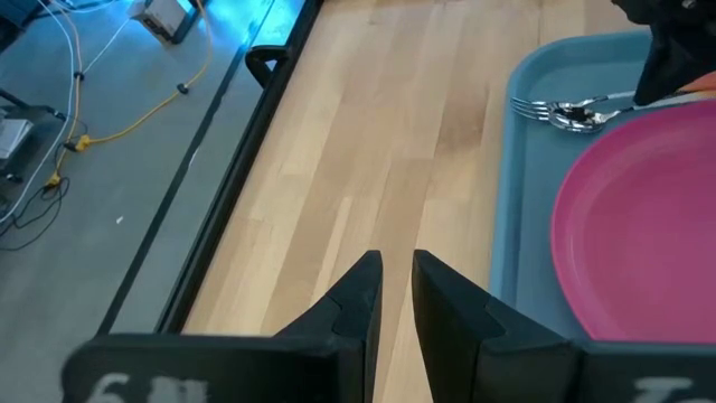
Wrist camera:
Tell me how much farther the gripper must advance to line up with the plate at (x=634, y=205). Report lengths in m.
Approximately 0.191m.
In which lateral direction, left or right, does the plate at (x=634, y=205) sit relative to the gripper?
Right.
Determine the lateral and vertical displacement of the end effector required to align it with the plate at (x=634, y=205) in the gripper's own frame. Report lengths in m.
Right 0.222m; down 0.049m.
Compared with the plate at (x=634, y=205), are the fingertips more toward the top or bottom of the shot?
Bottom.
